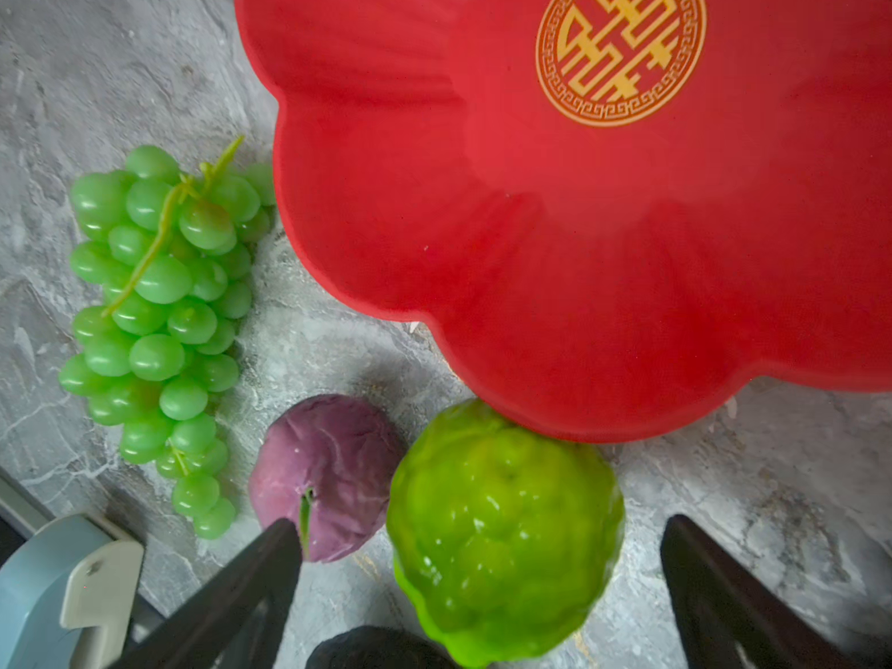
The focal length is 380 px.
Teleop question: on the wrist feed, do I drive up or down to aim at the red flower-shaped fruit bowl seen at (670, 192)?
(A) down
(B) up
(B)
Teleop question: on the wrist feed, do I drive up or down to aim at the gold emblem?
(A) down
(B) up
(B)
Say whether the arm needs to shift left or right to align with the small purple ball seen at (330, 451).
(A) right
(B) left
(B)
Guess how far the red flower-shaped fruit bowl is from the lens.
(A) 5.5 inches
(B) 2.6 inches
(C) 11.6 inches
(A)
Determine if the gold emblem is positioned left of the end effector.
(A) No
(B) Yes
(A)
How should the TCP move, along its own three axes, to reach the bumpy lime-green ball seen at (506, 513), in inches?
Right: 0.3 inches, up: 0.3 inches and forward: 0.1 inches.
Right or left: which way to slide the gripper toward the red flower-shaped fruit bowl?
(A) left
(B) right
(B)
